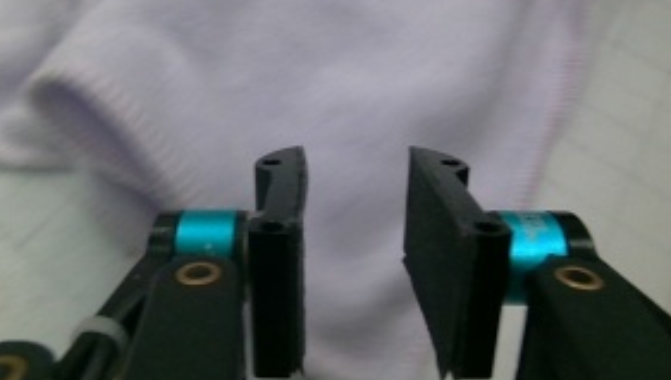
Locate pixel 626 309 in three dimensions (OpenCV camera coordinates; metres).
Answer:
(0.037, 0.015, 0.068)

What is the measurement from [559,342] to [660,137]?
164mm

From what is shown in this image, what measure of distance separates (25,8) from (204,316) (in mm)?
177

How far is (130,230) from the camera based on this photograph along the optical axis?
149 millimetres

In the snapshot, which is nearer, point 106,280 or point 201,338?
point 201,338

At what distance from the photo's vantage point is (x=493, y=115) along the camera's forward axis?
0.182m

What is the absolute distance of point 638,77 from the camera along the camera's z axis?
8.20 inches

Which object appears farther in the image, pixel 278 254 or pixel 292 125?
pixel 292 125

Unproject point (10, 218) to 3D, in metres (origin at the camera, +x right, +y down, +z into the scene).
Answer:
(-0.096, 0.008, 0.147)

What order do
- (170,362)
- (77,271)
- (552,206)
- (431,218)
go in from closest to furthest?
(170,362), (431,218), (77,271), (552,206)

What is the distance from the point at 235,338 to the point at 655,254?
0.159 m

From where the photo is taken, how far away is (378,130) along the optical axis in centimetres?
16.5

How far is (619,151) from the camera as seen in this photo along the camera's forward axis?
189 millimetres

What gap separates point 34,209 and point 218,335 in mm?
118

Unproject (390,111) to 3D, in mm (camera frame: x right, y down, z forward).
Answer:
(18, -26, 170)

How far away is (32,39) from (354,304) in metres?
0.147

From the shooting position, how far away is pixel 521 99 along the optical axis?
19.2 centimetres

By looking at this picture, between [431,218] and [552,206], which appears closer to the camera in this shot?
[431,218]

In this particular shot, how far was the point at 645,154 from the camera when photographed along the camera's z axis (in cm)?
19.1

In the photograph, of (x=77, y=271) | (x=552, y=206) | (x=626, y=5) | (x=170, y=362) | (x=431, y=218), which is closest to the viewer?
(x=170, y=362)

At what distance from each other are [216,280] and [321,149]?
9.4cm

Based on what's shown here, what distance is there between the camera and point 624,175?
18.5cm

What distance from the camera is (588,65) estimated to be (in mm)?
208
